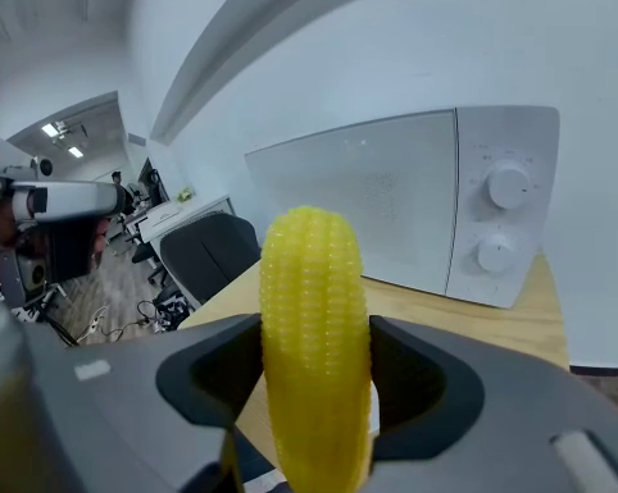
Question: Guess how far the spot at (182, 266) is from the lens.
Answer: The camera is 75.1 centimetres from the spot at (182, 266).

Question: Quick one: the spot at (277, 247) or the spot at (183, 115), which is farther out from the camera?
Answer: The spot at (183, 115), it's more distant.

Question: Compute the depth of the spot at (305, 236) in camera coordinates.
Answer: Estimated at 8.4 centimetres.

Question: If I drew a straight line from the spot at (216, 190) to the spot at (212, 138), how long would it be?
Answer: I get 43.9 centimetres.

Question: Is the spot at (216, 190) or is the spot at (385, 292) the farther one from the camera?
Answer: The farther one is the spot at (216, 190).

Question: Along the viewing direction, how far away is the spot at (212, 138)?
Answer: It's 106.0 centimetres away.

